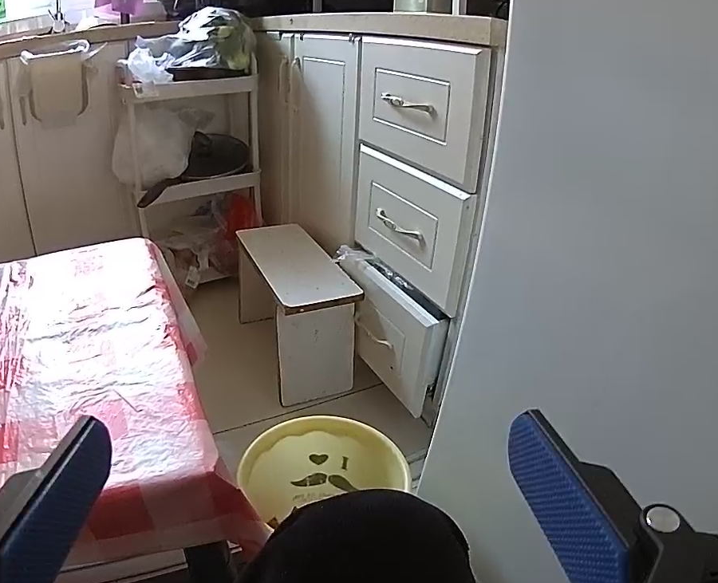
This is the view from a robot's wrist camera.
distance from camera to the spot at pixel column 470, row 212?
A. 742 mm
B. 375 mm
A. 742 mm
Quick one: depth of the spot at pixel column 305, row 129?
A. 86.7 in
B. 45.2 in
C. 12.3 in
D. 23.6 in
B. 45.2 in
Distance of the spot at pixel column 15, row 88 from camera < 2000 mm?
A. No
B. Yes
B. Yes
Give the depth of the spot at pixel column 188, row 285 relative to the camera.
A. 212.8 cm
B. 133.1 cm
B. 133.1 cm
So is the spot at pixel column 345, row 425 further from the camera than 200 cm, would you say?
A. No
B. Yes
A. No
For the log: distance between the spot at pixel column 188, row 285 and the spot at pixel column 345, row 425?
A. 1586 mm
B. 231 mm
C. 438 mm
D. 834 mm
D. 834 mm
